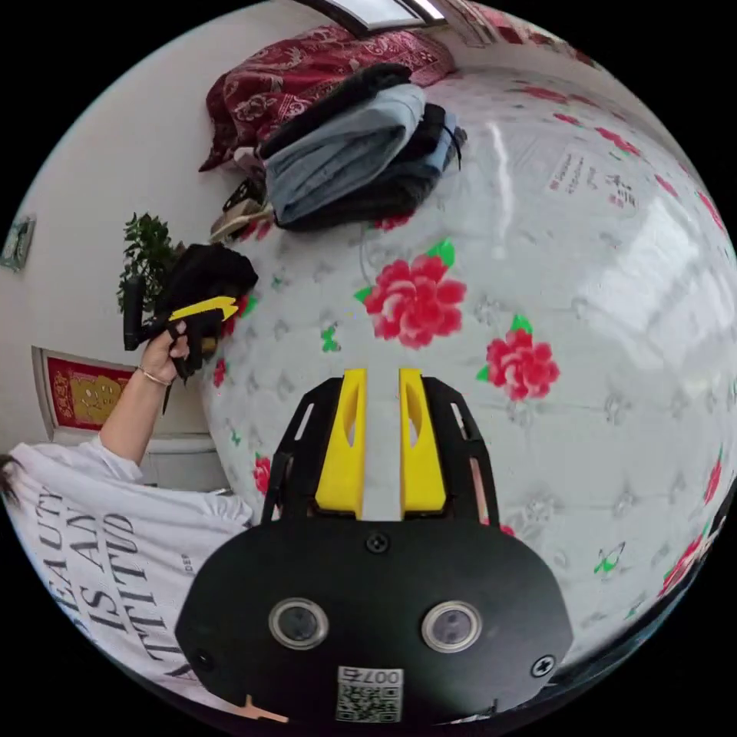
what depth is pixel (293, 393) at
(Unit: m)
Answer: 0.375 metres or so.
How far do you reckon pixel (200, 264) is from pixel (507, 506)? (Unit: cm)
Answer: That's roughly 75.9 centimetres.
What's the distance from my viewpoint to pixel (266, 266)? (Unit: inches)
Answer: It's 20.5 inches away.
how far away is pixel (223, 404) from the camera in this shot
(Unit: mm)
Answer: That's 514 millimetres.
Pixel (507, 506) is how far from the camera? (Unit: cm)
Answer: I'd say 18.7 centimetres.
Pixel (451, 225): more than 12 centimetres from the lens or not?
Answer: Yes.
